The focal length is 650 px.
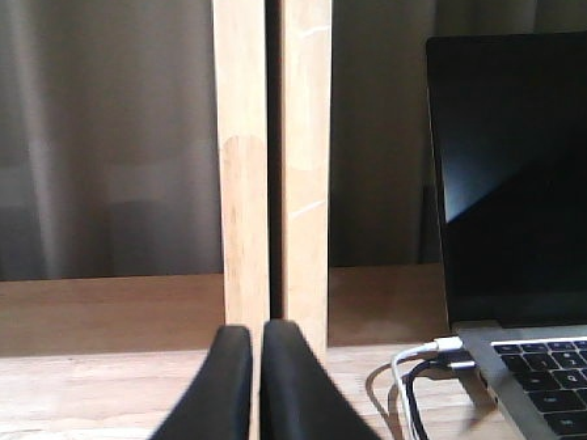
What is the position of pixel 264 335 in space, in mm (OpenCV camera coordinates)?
(-5, 20, 112)

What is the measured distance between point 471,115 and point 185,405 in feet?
1.450

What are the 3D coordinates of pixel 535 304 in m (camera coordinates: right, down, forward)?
(0.174, 0.061, 0.484)

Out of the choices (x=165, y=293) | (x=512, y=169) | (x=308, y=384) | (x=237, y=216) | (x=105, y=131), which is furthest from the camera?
(x=105, y=131)

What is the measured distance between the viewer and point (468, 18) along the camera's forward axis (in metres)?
0.600

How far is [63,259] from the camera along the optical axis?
0.637 meters

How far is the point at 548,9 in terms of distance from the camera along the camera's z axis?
604mm

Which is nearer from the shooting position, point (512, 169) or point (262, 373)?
point (262, 373)

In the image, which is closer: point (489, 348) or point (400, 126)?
point (489, 348)

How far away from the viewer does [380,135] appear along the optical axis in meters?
0.619

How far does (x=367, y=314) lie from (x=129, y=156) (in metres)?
0.275

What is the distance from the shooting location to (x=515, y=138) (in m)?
0.493

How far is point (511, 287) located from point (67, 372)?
321mm

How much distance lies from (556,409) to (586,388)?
0.032m

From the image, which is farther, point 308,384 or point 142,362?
point 142,362

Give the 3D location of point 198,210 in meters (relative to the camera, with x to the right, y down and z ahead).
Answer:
(-0.094, -0.010, 0.640)

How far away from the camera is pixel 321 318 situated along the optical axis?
10.93 inches

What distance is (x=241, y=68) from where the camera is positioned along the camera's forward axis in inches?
8.78

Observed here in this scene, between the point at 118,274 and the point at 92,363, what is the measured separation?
205mm

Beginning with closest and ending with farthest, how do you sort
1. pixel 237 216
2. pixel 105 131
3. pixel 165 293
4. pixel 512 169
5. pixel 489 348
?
pixel 237 216 < pixel 489 348 < pixel 512 169 < pixel 165 293 < pixel 105 131

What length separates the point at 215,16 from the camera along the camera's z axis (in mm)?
214

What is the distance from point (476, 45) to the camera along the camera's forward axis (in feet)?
1.638

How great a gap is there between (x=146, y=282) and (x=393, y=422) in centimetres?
27.8
